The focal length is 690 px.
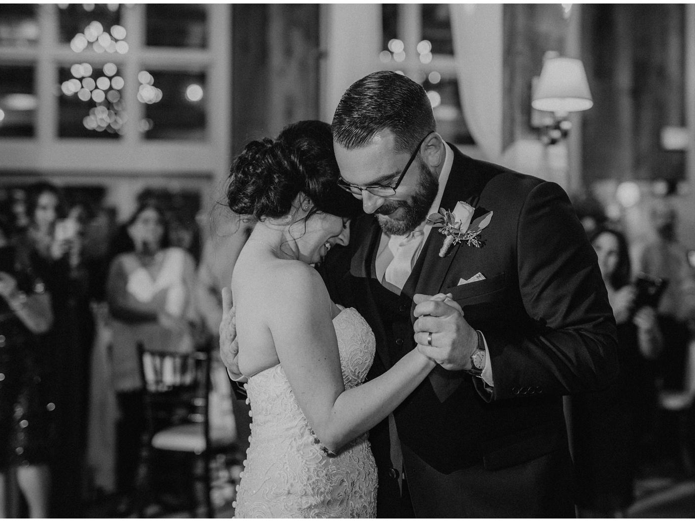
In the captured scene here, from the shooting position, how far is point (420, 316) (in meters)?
1.58

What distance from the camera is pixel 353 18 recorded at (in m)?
5.26

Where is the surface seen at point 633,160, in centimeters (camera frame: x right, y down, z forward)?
(272, -95, 655)

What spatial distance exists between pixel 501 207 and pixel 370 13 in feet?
13.4

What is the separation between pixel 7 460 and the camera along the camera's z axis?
375 cm

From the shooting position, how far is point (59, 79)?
6237mm

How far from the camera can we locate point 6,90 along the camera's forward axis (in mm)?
6180

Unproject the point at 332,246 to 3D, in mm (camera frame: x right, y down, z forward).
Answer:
(-49, -46, 2199)

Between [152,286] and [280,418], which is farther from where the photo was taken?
[152,286]

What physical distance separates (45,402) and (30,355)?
28cm

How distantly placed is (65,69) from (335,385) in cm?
560

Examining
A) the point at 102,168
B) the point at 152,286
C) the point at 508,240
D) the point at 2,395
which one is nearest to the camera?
the point at 508,240

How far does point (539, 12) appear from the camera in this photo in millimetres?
5720

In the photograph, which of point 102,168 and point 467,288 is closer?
point 467,288

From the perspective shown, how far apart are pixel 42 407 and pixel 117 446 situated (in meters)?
0.91

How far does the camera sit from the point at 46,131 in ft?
20.2

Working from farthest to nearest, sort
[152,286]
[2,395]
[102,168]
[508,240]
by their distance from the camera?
[102,168]
[152,286]
[2,395]
[508,240]

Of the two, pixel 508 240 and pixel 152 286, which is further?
pixel 152 286

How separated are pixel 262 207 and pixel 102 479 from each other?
134 inches

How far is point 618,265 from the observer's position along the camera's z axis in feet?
13.7

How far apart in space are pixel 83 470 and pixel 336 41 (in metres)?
3.52

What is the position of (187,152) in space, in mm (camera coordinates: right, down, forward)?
(-1439, -979, 6221)

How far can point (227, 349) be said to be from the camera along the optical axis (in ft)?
6.43
